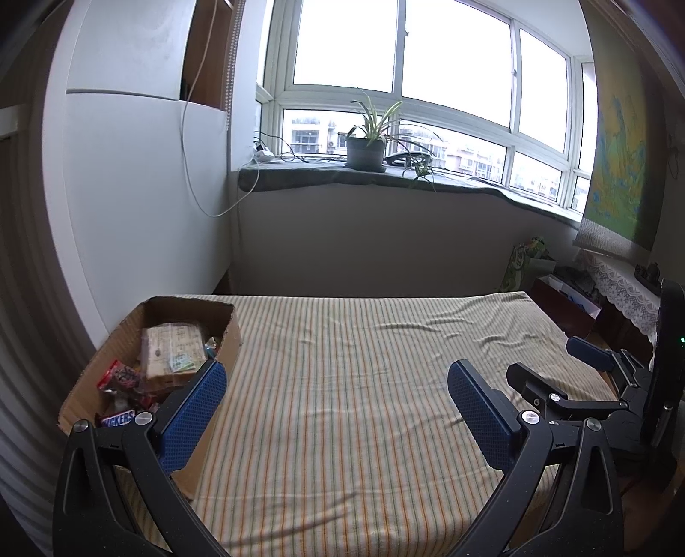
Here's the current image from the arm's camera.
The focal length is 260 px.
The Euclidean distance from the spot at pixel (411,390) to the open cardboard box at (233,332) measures 239 mm.
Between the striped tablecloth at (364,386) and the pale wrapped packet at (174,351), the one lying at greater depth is the striped tablecloth.
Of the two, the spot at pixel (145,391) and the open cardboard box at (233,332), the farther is the open cardboard box at (233,332).
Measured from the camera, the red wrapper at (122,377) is 223 mm away.
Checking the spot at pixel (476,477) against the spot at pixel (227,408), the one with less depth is the spot at pixel (476,477).
